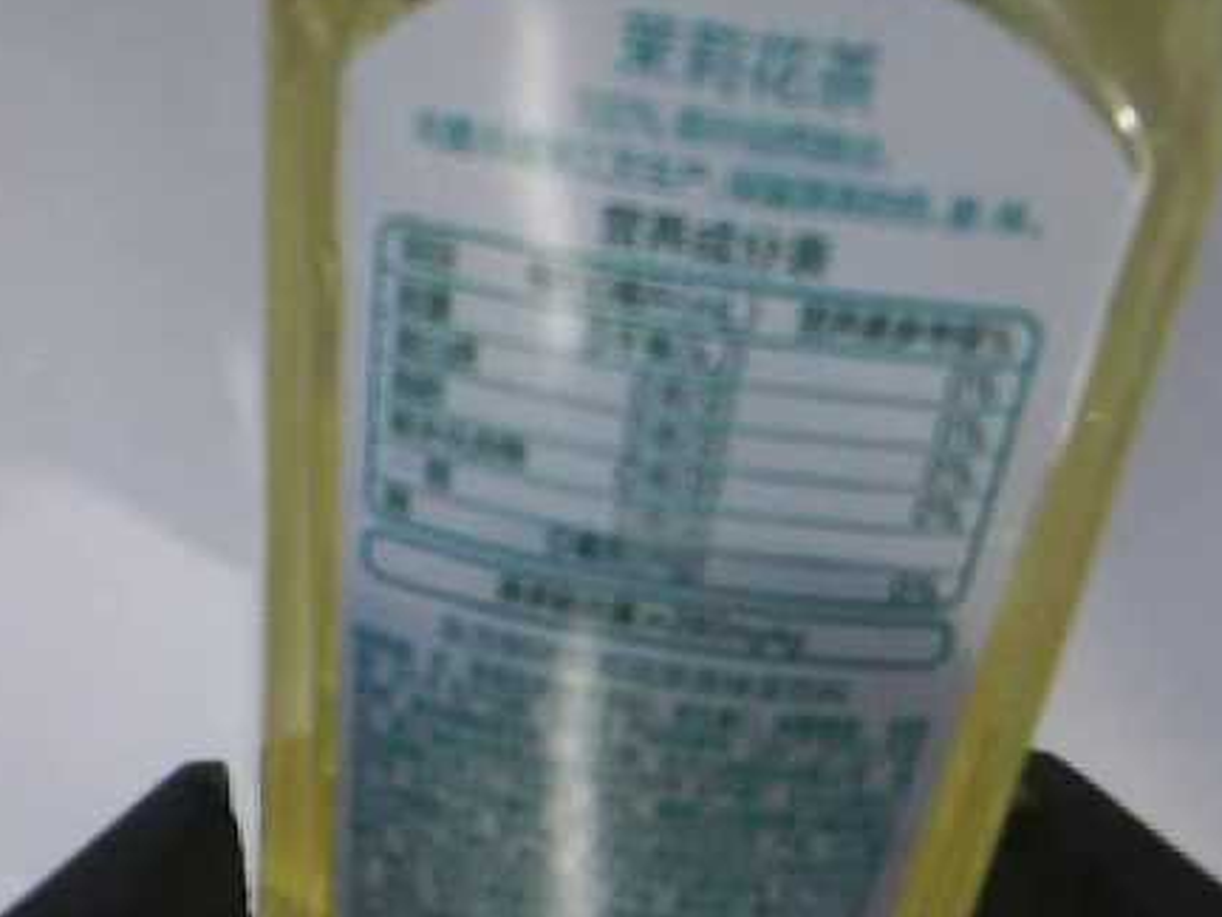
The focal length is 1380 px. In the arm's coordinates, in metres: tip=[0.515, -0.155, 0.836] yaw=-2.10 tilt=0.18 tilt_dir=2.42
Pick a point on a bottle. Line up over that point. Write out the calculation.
Bottle: at (742, 225)
Spot straight below the gripper: (608, 796)
Gap right in the image: about 0.007 m
Gap up in the image: about 0.061 m
Image right, in the arm's axes = (cos(yaw), sin(yaw)) = (cos(-2.10), sin(-2.10)) = (-0.505, -0.863)
Image up, in the arm's axes = (-sin(yaw), cos(yaw)) = (0.863, -0.505)
Move = gap right * image right + gap up * image up = 0.007 * (-0.505, -0.863) + 0.061 * (0.863, -0.505) = (0.049, -0.037) m
New position = tip + move = (0.515, -0.155) + (0.049, -0.037) = (0.564, -0.192) m
Distance to move = sqrt(0.049^2 + (-0.037)^2) = 0.061 m
Lined up to begin with (within 0.02 m)? 0.061 >= 0.02, so no
